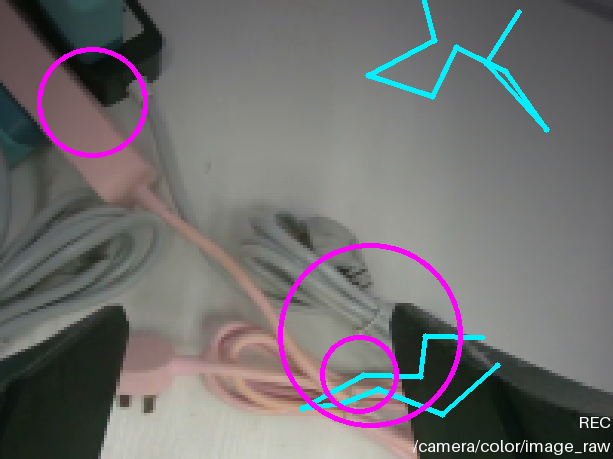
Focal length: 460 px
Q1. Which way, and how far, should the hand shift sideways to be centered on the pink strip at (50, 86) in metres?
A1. 0.101 left

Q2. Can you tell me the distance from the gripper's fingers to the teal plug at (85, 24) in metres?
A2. 0.166

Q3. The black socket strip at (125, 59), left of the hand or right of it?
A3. left

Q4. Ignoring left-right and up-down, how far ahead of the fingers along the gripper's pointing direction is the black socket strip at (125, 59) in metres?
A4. 0.164

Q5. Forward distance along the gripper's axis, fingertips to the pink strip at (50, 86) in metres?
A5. 0.127

